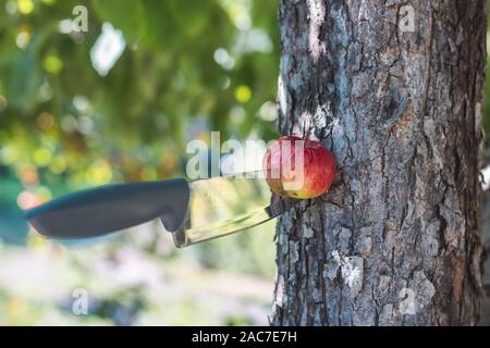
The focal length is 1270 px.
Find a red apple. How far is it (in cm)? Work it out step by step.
Pixel: (298, 168)
Opposite edges: (264, 161), (334, 175)
Span in pixels = sqrt((334 - 264)^2 + (175 - 161)^2) = 71 px
True span ≈ 6.1 cm
Depth = focal length * true span / span in pixels = 1270 * 6.1 / 71 = 109.1 cm
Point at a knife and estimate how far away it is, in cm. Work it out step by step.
Pixel: (163, 204)
Opposite edges: (26, 215), (298, 200)
Span in pixels = sqrt((298 - 26)^2 + (215 - 200)^2) = 272 px
True span ≈ 22.6 cm
Depth = focal length * true span / span in pixels = 1270 * 22.6 / 272 = 105.5 cm
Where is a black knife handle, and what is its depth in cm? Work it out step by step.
Pixel: (111, 209)
Opposite edges: (31, 222), (187, 198)
Span in pixels = sqrt((187 - 31)^2 + (222 - 198)^2) = 158 px
True span ≈ 12.8 cm
Depth = focal length * true span / span in pixels = 1270 * 12.8 / 158 = 102.9 cm
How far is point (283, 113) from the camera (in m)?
1.199
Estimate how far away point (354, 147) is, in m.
1.098
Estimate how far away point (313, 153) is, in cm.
107.5
